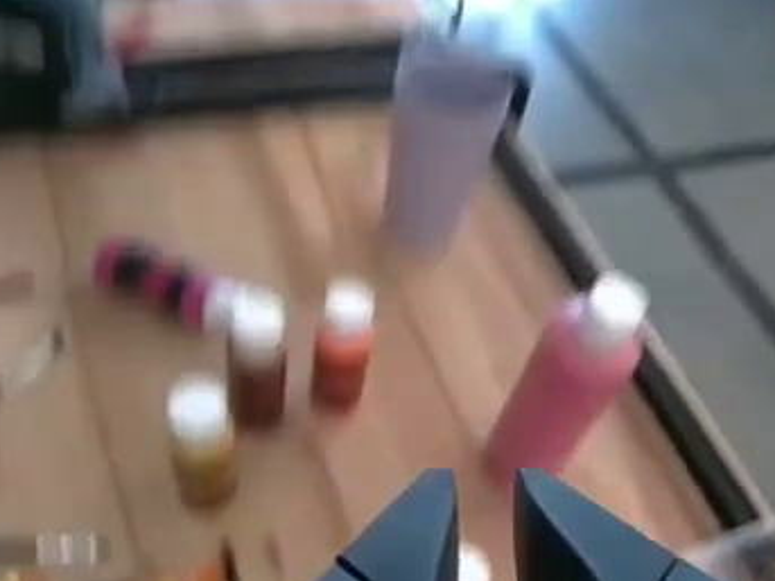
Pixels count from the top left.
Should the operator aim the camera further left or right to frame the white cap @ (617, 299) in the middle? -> right
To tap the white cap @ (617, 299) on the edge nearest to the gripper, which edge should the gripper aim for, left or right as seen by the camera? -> left
